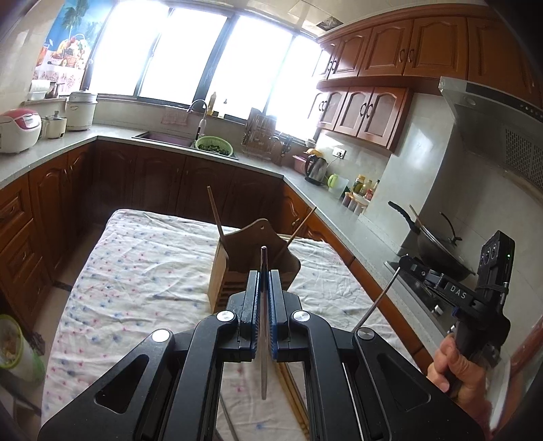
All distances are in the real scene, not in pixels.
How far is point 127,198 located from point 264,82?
5.518ft

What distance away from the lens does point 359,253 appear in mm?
749

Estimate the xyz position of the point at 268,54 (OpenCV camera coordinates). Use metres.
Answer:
(0.075, -1.727, 1.643)

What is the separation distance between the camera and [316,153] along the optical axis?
74.00 inches

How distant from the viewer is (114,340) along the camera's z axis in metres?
0.235

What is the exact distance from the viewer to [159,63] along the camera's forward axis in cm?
144.0

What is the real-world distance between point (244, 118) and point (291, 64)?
0.820 m

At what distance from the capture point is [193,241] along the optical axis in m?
0.549

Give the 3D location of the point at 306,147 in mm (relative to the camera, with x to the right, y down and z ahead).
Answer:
(468, -783, 2053)

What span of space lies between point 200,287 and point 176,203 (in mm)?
1169

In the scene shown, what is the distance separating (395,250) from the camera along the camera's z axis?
2.929 ft

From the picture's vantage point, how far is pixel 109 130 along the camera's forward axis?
1.246 m

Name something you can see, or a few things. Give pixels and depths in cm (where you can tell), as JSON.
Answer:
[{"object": "metal utensil", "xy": [263, 356]}, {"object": "wok", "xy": [438, 251], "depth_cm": 55.4}, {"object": "flowered tablecloth", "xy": [136, 271], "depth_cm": 38.2}, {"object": "wooden utensil holder", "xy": [221, 271], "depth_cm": 33.9}]

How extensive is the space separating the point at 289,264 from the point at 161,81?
7.017 feet

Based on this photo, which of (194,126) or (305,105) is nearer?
(194,126)

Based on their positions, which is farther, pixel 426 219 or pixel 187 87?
pixel 187 87

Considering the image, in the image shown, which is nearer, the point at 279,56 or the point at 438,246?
the point at 438,246

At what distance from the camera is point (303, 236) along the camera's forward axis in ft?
3.809
